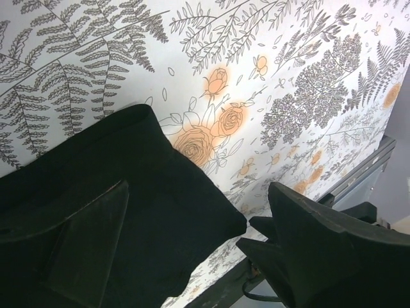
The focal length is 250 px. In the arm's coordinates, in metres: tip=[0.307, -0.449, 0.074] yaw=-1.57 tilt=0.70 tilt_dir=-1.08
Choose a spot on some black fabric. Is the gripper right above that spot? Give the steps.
Black fabric: at (148, 200)
Going straight down, the gripper lands at: (164, 157)
Offset right in the image ≈ -0.013 m
Offset up in the image ≈ -0.039 m
Image right, in the arm's axes = (cos(yaw), sin(yaw)) = (cos(-1.57), sin(-1.57)) = (0.001, -1.000)
Image up, in the arm's axes = (-sin(yaw), cos(yaw)) = (1.000, 0.001)
Move = offset right × image right + offset up × image up = -0.013 × (0.001, -1.000) + (-0.039) × (1.000, 0.001) = (-0.039, 0.013) m
Goal = tip + move = (0.307, -0.449) + (-0.039, 0.013) = (0.268, -0.436) m
Length of the move = √((-0.039)² + 0.013²) = 0.041 m
Lined up (within 0.02 m)? 0.041 ≥ 0.02, so no
